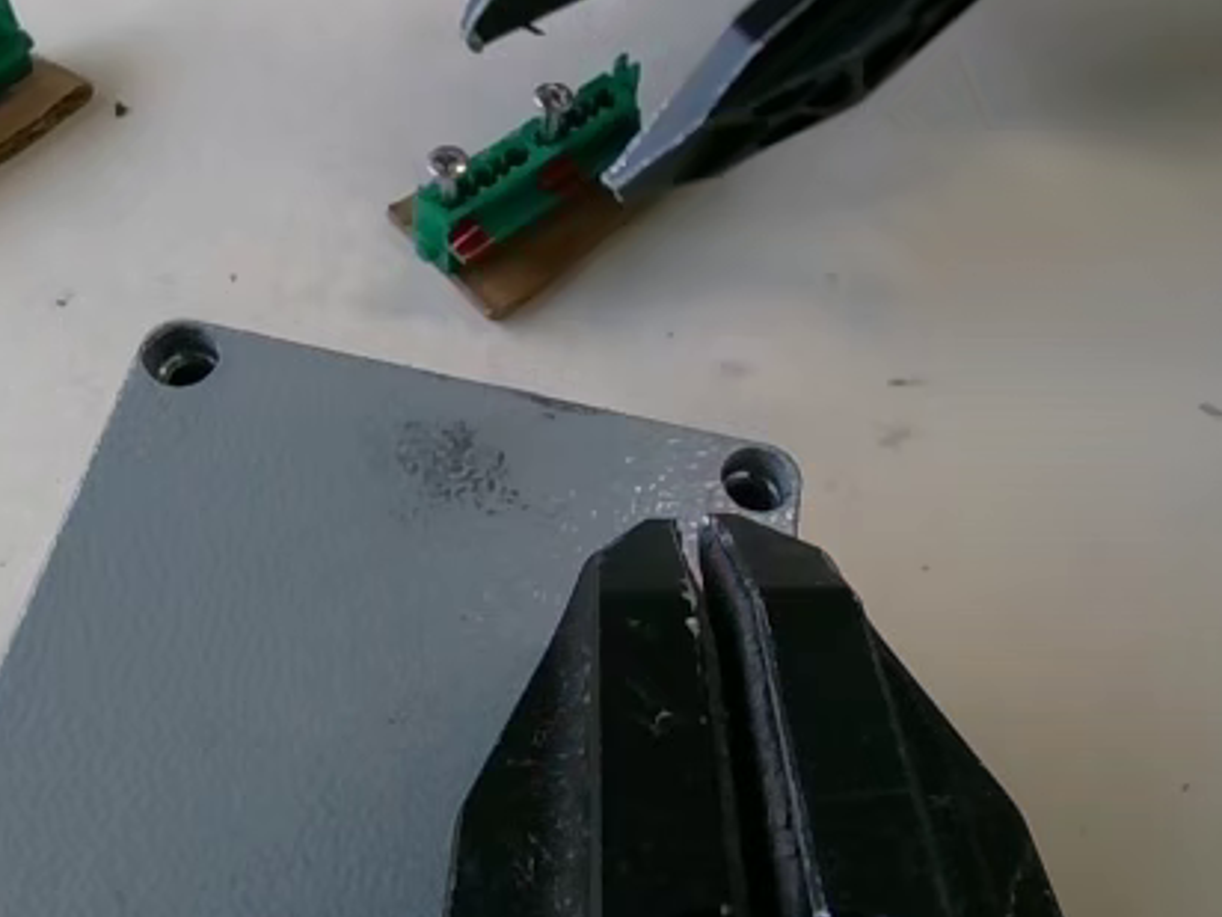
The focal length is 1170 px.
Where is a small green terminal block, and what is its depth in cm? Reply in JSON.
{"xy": [496, 194], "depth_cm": 19.3}
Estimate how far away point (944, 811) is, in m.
0.064
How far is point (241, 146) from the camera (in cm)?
20.7
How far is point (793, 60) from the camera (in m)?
0.173
